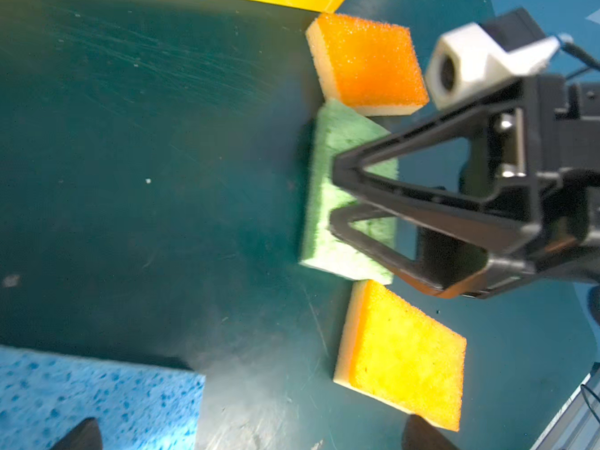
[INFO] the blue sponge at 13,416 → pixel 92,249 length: 7.0 centimetres
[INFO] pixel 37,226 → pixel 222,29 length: 16.5 centimetres
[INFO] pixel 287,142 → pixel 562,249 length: 15.6 centimetres
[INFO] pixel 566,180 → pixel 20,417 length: 23.7 centimetres
